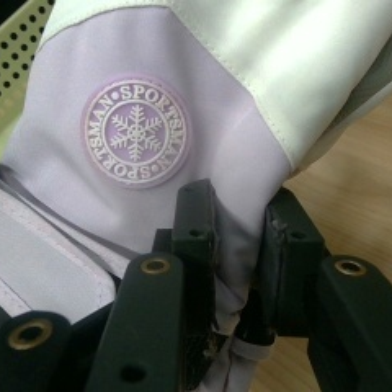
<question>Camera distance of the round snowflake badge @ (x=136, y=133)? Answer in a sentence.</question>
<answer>The z-distance from the camera to the round snowflake badge @ (x=136, y=133) is 9.1cm.</answer>
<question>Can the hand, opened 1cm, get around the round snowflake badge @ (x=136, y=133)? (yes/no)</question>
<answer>No</answer>
